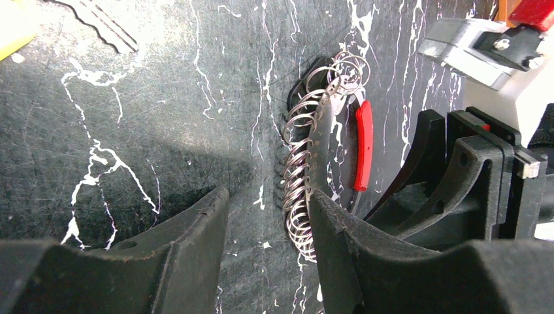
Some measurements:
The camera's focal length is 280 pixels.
Question: Pixel (378, 137) or pixel (496, 144): which one is farther away from the camera?
Answer: pixel (378, 137)

Question: In this picture, how far from the camera is pixel (485, 165) (cm)?
Answer: 14.6

Question: What is the distance between the camera and pixel (155, 215) (cm)?
Answer: 12.8

Question: Would you say pixel (363, 117) or pixel (334, 218) is farther from the camera?
Answer: pixel (363, 117)

Question: How far is it from pixel (122, 238) over to pixel (334, 218) (cm)?
Answer: 8.9

Question: Estimate the distance between the camera and pixel (122, 238). Measure in cm.
Answer: 12.0

Question: Measure how far pixel (363, 117) and pixel (496, 144) are from each other. Measure in cm.
Answer: 9.1

Question: How far is pixel (155, 215) located from pixel (378, 137) (cm)?
Answer: 20.7

